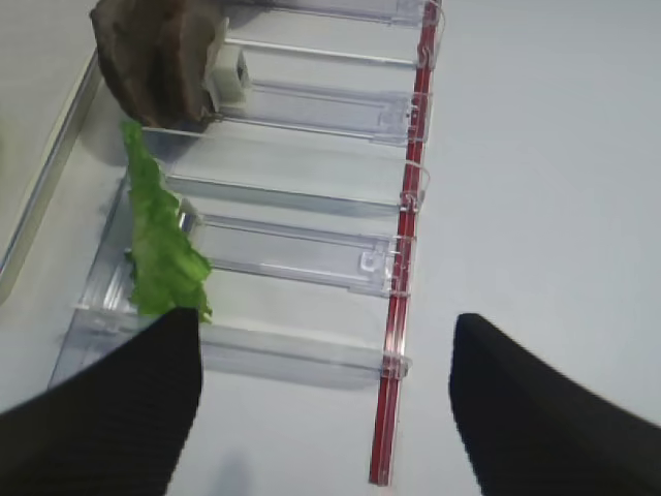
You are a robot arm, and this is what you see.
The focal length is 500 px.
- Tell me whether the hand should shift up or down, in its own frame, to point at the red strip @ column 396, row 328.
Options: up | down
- down
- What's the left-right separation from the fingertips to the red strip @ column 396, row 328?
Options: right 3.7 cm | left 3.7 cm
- right 3.7 cm
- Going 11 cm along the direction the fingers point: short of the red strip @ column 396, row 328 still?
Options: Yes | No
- Yes
